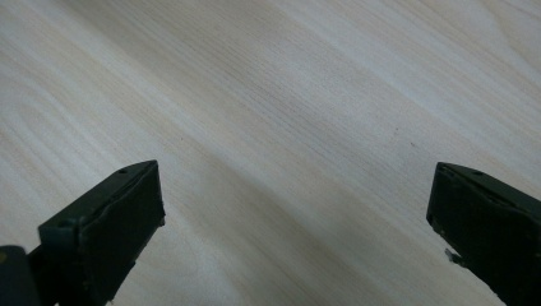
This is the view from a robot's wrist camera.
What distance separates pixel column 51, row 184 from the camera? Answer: 13.5 cm or so.
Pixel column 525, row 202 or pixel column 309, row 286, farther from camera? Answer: That would be pixel column 309, row 286.
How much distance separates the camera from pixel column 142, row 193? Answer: About 7.7 cm from the camera.
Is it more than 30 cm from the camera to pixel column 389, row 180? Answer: no
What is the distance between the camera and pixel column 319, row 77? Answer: Roughly 13.8 cm.
